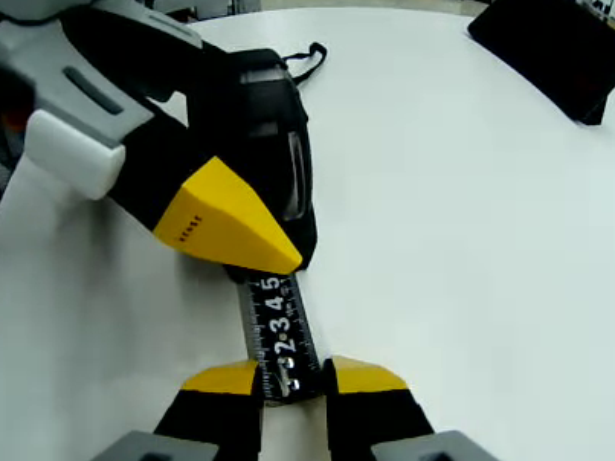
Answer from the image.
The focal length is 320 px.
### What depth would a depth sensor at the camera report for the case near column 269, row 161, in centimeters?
It's roughly 10.7cm from the lens.

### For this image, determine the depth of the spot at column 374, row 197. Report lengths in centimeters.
I'd say 18.1cm.

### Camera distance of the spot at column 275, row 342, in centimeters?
Close to 11.9cm.

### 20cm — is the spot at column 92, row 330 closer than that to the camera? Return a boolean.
True

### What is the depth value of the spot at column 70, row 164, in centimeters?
The camera is 7.9cm from the spot at column 70, row 164.

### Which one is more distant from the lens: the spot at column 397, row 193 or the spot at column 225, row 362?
The more distant is the spot at column 397, row 193.

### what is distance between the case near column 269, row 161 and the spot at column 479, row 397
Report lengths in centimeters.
Looks like 13.5cm.

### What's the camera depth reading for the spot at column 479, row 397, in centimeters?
Roughly 11.7cm.

